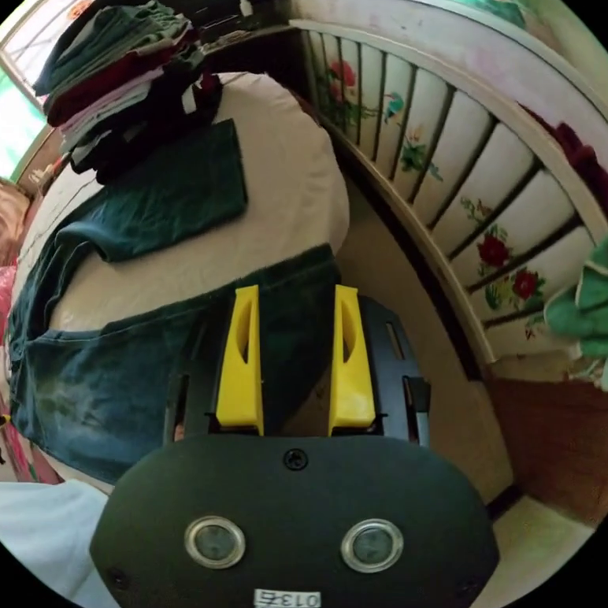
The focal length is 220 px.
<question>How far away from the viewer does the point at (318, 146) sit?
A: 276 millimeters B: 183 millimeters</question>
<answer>A: 276 millimeters</answer>
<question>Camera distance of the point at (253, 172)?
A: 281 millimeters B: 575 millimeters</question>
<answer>A: 281 millimeters</answer>
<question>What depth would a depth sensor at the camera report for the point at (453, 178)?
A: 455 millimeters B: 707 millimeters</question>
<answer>A: 455 millimeters</answer>
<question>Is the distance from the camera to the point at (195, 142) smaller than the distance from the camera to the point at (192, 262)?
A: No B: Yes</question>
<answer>A: No</answer>
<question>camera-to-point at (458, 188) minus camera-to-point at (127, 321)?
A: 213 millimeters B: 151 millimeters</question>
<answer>A: 213 millimeters</answer>
